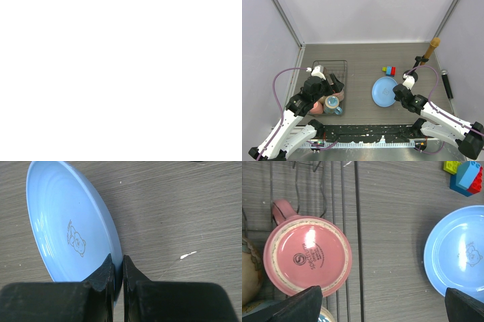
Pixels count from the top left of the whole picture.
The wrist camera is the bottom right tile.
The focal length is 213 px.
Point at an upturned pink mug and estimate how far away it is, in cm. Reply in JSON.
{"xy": [307, 256], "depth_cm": 21.2}
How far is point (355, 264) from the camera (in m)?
0.382
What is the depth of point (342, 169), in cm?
38.0
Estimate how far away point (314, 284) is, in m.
0.210
